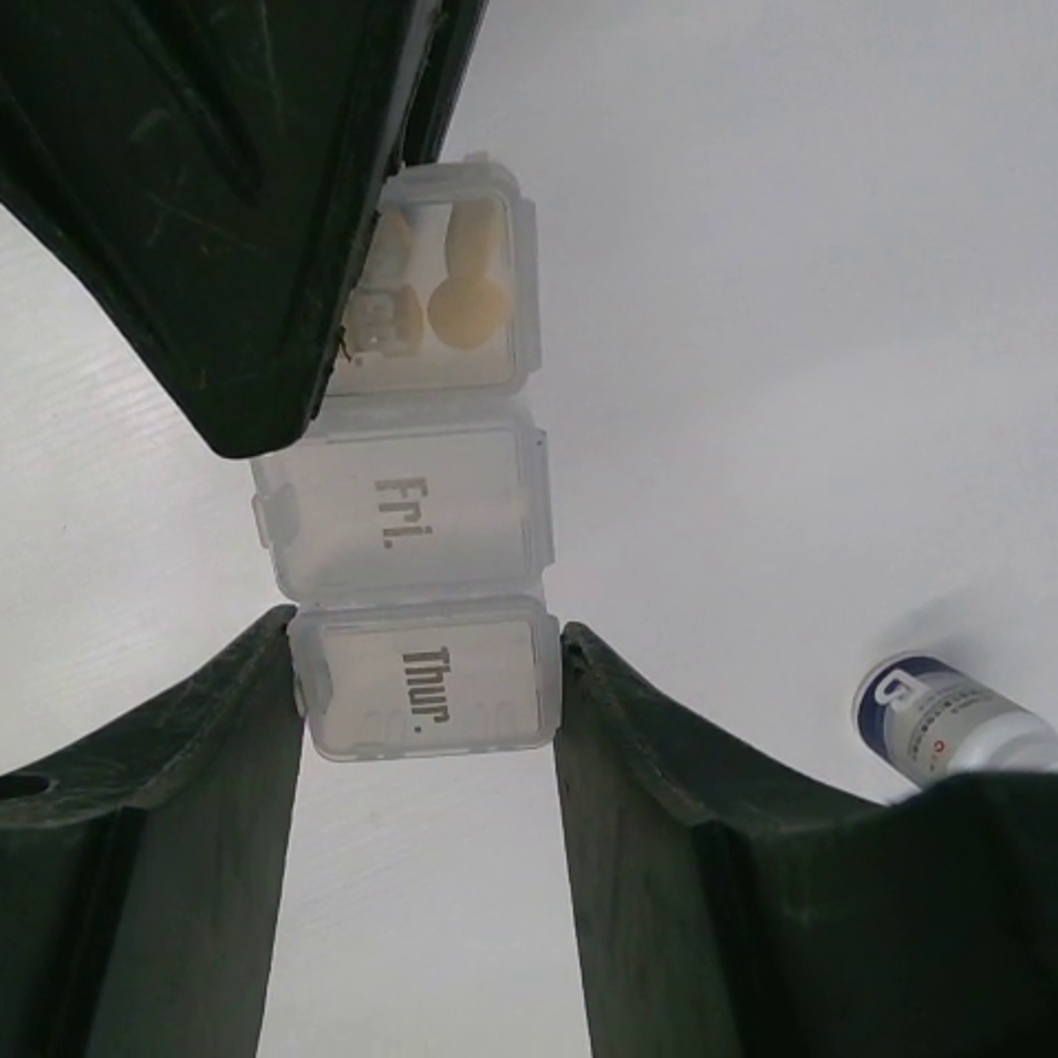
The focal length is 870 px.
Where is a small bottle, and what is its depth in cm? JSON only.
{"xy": [933, 721], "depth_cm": 34.1}
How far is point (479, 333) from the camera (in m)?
0.109
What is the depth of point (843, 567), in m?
0.365
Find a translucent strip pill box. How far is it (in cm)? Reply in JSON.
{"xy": [433, 677], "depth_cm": 12.6}
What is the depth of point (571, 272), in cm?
31.5
